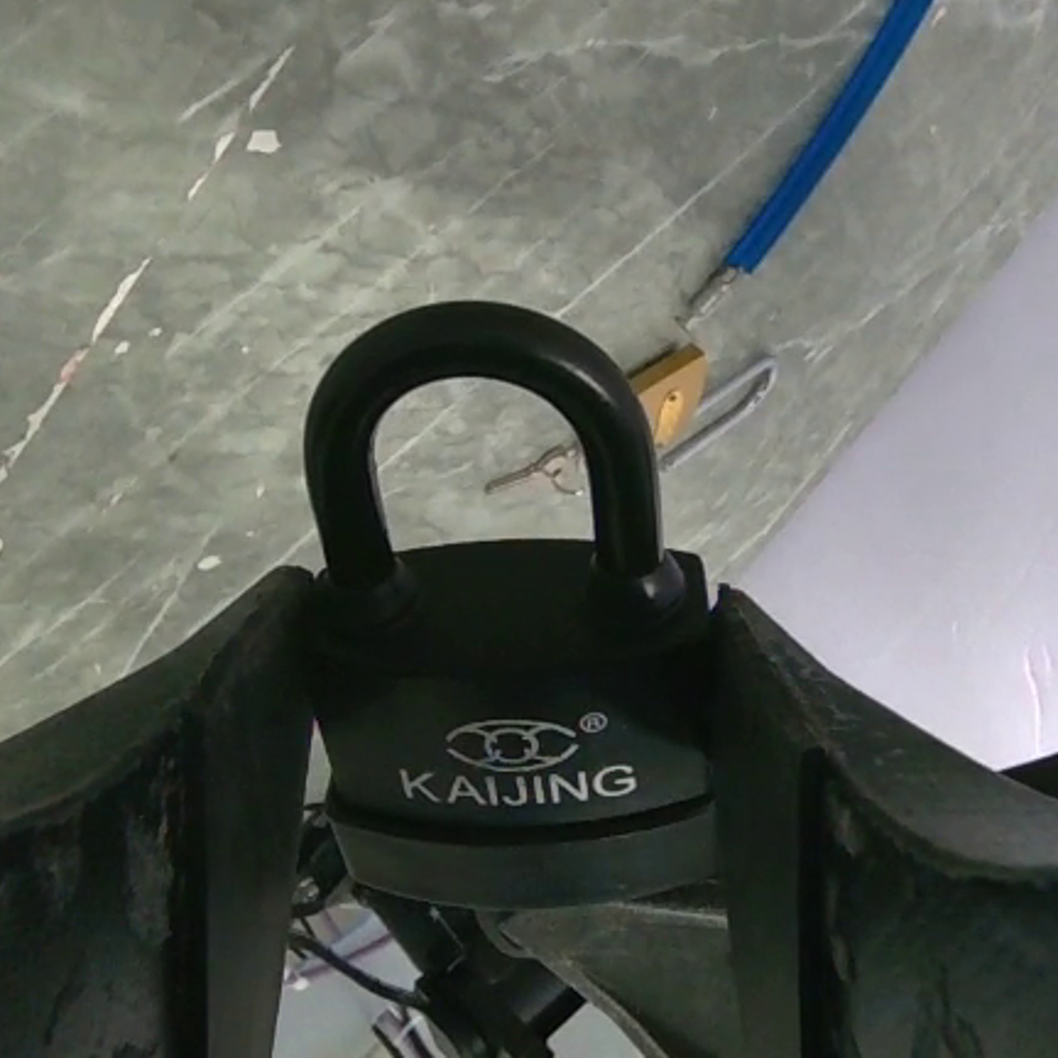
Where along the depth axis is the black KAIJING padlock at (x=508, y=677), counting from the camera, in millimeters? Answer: Approx. 124 millimeters
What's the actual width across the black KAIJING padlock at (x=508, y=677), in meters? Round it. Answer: Approx. 0.05 meters
